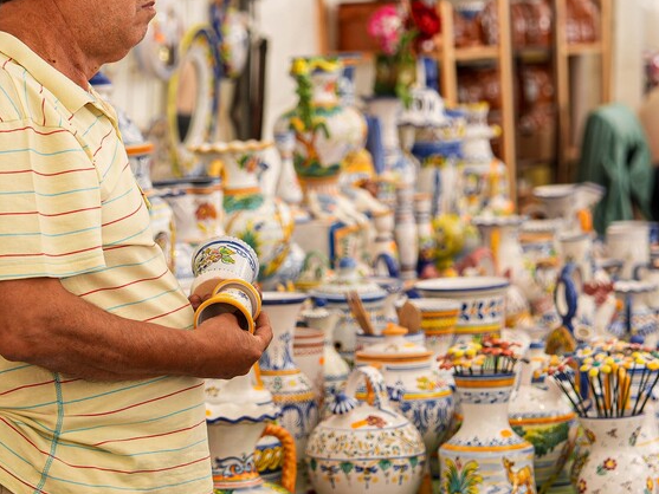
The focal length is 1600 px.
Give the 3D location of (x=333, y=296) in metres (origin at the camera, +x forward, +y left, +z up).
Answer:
(3.03, -0.01, -0.09)

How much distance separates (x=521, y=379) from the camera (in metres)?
2.77

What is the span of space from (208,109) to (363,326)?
207 cm

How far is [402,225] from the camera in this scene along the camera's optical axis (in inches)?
154

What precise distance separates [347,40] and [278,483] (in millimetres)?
3210

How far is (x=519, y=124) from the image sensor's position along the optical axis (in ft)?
23.3

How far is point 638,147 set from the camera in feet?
22.0

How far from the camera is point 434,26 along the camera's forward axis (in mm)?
4475

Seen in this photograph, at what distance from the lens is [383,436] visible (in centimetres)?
252

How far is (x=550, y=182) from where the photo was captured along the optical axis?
7.50 m

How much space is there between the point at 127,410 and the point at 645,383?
1.06 meters

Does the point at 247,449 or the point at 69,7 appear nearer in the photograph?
the point at 69,7

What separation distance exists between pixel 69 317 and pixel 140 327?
0.09 m

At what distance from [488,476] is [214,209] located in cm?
83

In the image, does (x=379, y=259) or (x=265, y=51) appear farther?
(x=265, y=51)

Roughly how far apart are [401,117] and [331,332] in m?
1.44

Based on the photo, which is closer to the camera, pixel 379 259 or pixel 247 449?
pixel 247 449

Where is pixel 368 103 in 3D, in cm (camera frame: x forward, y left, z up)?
(423, -10, 38)

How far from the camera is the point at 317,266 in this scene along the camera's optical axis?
3.40 metres

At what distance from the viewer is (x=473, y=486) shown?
248cm

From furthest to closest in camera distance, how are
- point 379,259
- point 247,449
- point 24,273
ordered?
point 379,259, point 247,449, point 24,273

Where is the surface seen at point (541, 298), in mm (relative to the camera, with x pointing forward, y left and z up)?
(3779, -496, -120)

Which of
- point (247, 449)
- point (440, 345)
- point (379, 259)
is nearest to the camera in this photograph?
point (247, 449)
